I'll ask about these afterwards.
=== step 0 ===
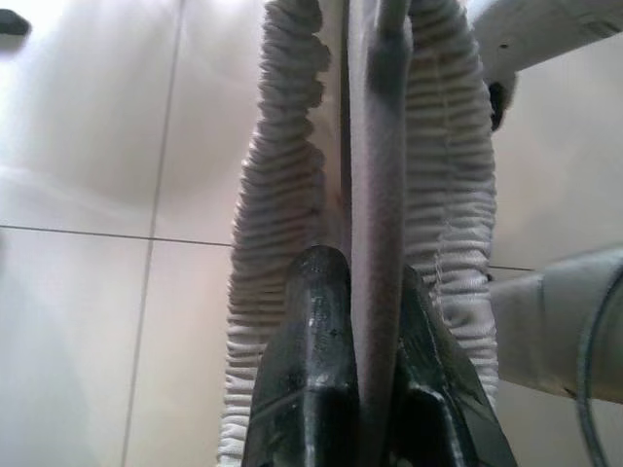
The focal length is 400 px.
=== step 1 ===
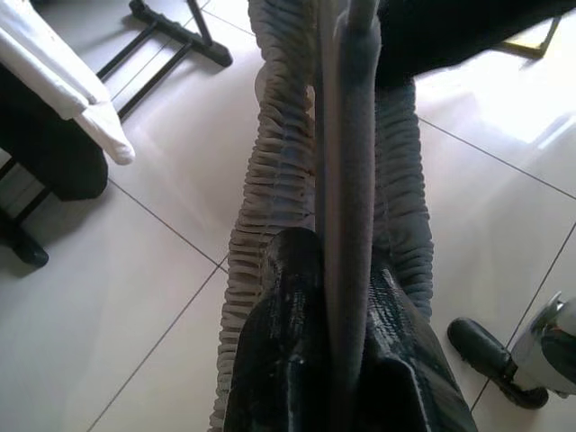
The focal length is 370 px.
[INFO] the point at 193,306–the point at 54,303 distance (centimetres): 34
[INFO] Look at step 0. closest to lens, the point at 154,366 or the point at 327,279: point at 327,279
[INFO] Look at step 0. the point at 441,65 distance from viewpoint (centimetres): 12
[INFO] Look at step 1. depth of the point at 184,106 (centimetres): 95
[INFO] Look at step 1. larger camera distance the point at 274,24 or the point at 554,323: point at 554,323
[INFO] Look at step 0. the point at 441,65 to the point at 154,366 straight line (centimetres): 82
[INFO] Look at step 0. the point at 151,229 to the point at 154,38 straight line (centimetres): 42
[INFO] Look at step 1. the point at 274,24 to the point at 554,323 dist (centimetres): 44
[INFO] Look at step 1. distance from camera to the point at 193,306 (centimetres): 78
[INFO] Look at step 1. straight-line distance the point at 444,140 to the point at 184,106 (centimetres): 65
